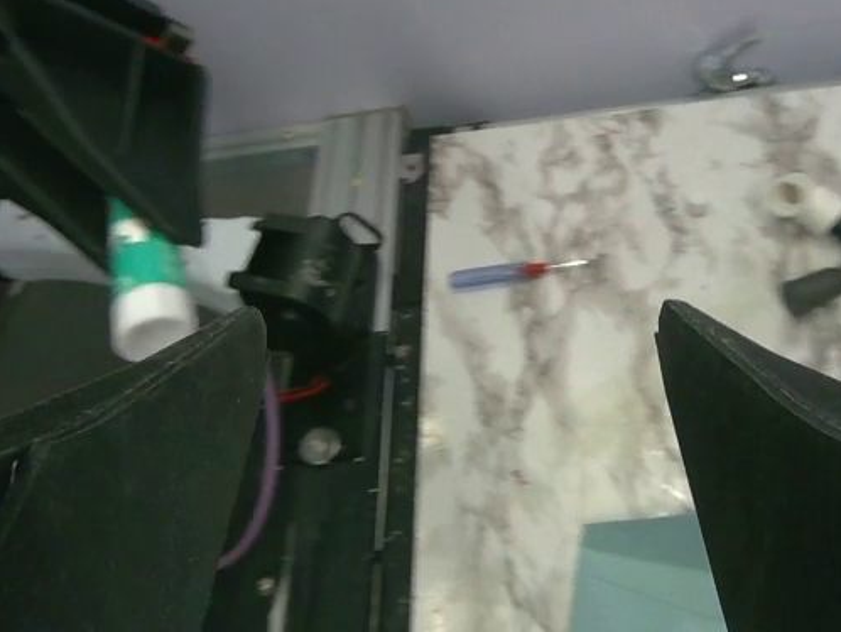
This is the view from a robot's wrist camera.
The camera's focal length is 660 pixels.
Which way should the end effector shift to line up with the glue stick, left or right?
left
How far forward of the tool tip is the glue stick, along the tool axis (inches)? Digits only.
0.6
